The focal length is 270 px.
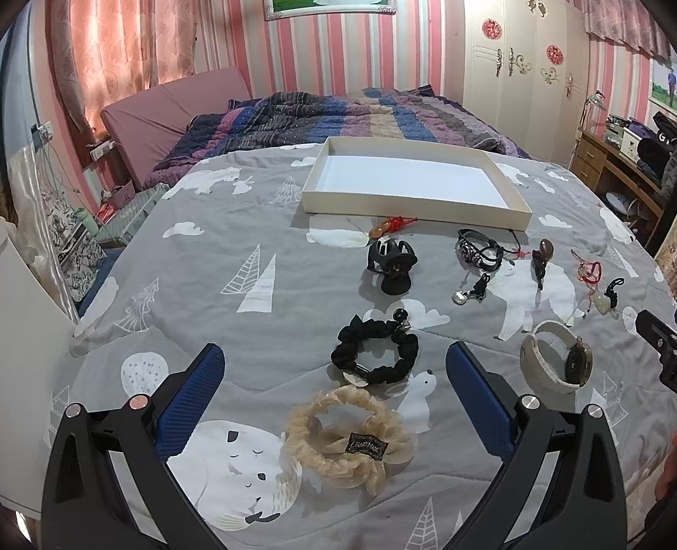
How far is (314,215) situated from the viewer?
35.9cm

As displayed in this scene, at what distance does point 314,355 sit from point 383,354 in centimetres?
5.7

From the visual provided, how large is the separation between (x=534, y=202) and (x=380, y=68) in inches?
108.29

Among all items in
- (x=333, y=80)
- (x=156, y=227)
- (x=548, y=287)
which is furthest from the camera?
(x=333, y=80)

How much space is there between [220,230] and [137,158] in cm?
137.3

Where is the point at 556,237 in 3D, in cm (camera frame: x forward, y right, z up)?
(32.1, 34.1, 5.7)

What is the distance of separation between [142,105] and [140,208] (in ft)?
2.401

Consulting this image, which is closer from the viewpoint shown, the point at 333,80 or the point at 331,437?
the point at 331,437

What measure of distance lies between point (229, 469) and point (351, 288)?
198 mm

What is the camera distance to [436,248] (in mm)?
305

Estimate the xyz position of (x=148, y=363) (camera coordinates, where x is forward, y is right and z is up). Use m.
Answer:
(0.206, -0.184, -0.087)

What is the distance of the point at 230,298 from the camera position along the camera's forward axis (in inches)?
10.31

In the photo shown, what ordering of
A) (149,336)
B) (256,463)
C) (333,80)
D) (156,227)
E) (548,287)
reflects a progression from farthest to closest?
(333,80) > (156,227) > (548,287) > (149,336) > (256,463)

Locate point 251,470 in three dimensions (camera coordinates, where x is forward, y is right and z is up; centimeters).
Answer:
(15.0, -6.1, -14.0)

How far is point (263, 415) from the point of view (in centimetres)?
18.3

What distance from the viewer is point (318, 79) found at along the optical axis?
92.76 inches

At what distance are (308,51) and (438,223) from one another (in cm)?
291.6

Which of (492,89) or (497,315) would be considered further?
(492,89)

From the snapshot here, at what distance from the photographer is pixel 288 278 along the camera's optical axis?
0.923 ft

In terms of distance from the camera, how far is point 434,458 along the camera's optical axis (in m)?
0.153

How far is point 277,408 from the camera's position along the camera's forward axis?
0.187 meters

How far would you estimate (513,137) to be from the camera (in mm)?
2071

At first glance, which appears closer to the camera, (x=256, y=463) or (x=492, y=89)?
(x=256, y=463)
